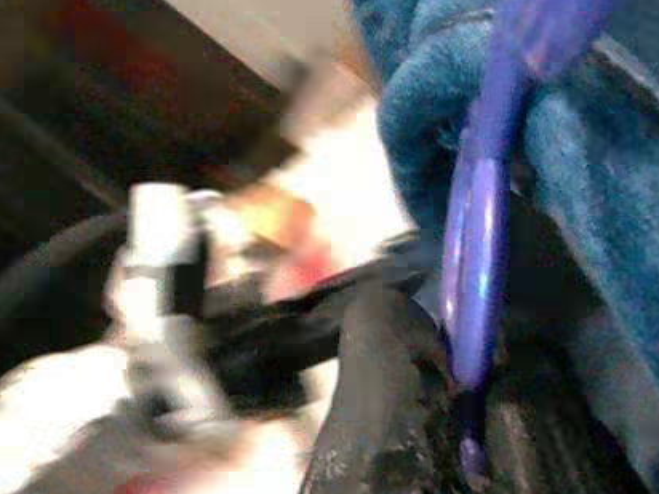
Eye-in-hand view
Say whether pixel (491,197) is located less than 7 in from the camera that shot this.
yes
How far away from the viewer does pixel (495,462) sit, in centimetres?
6.4
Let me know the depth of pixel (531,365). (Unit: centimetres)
7.2
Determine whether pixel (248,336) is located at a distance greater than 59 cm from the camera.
no
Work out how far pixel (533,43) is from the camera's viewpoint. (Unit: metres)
0.060
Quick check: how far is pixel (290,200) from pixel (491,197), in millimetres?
582
